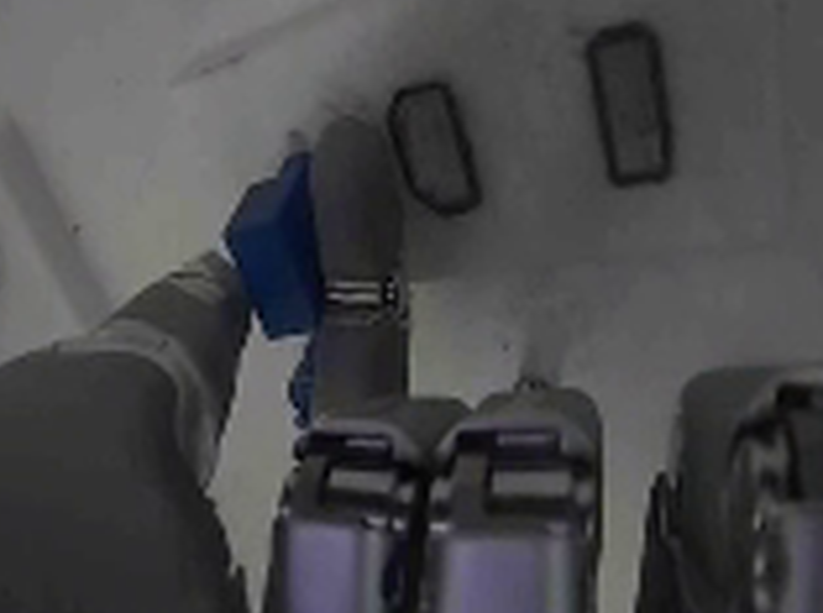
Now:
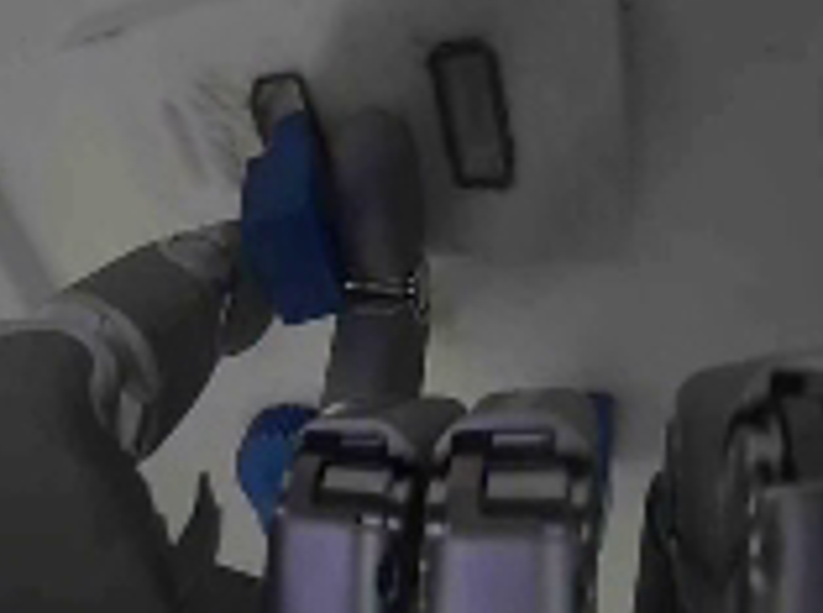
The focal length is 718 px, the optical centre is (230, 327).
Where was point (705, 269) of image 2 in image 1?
out of view
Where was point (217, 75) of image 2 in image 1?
[351, 94]
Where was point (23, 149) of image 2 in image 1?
[117, 209]
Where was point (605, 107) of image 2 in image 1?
[764, 83]
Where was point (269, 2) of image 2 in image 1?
[415, 8]
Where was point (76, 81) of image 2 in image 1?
[189, 119]
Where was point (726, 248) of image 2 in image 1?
out of view
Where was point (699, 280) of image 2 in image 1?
out of view
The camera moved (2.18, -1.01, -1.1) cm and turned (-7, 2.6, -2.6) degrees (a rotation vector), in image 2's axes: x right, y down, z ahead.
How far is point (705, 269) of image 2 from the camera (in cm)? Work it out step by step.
In image 1: out of view, so can't triangulate
Depth: about 11.6 cm
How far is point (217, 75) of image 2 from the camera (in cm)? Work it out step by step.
In image 1: (351, 94)
Lens distortion: too large to triangulate
Depth: about 13.9 cm
